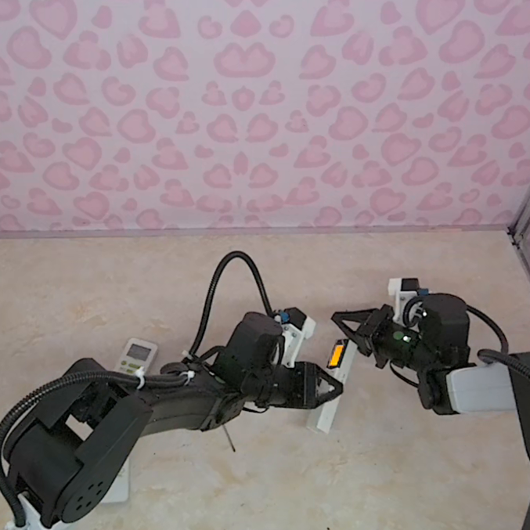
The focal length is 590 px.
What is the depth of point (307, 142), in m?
1.104
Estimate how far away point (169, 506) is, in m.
0.872
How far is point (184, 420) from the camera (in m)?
0.674
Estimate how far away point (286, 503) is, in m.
0.876
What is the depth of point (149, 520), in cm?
85.8
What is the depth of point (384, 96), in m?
1.033
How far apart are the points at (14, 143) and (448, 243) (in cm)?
88.8
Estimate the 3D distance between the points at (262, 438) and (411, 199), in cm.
60.2
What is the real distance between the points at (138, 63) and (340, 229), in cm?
54.6
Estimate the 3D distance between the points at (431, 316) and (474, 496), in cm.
30.0
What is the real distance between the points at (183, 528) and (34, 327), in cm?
45.7
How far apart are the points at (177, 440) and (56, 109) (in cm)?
61.0
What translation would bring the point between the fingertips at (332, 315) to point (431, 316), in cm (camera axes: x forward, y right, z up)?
-16.9, 10.3, 0.8
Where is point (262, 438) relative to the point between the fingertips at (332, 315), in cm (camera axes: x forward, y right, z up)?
-4.8, -12.1, -19.2
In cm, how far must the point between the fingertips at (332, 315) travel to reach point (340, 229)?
32.6
